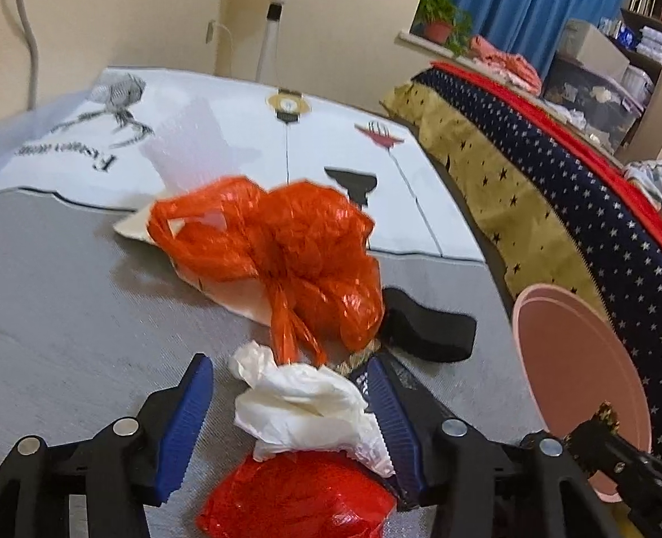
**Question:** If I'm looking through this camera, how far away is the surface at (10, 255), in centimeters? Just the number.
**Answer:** 15.4

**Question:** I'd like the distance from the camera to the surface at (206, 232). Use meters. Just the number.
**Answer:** 0.177

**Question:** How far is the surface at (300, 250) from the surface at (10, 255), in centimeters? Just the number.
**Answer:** 19.3

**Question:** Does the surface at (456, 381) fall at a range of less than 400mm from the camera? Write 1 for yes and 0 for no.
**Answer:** 1

